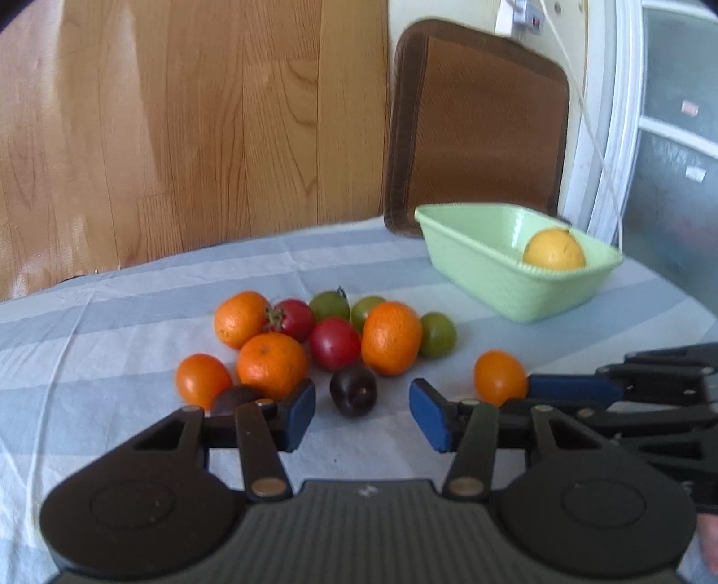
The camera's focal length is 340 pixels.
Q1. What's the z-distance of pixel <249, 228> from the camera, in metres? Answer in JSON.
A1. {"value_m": 0.397}

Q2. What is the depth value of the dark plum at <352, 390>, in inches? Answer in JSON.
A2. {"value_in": 6.3}

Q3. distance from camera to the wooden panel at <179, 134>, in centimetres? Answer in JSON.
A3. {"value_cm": 29.9}

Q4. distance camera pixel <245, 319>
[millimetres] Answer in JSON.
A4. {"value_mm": 188}

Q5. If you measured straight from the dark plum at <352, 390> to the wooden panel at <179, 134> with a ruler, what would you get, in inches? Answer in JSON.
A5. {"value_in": 13.6}

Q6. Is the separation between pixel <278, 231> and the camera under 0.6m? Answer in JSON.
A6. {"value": true}

